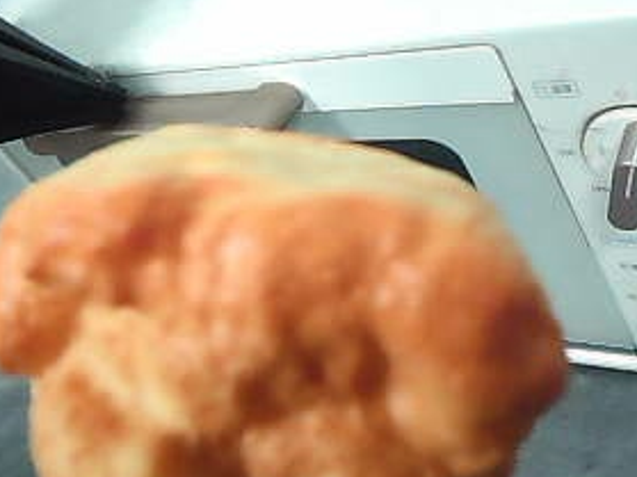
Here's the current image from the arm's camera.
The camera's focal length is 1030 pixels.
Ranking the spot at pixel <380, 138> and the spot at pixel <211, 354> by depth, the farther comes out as the spot at pixel <380, 138>.
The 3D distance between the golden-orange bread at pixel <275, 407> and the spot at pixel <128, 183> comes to 2.1 cm.
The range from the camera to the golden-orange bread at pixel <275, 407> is 7.7 cm.
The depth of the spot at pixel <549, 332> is 8.2 cm.
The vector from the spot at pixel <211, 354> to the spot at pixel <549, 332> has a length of 2.7 cm.
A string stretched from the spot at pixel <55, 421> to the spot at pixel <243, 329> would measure 1.7 cm.
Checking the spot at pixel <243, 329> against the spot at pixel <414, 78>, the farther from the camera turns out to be the spot at pixel <414, 78>.
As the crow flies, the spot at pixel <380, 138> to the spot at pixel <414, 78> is 3.8 cm.
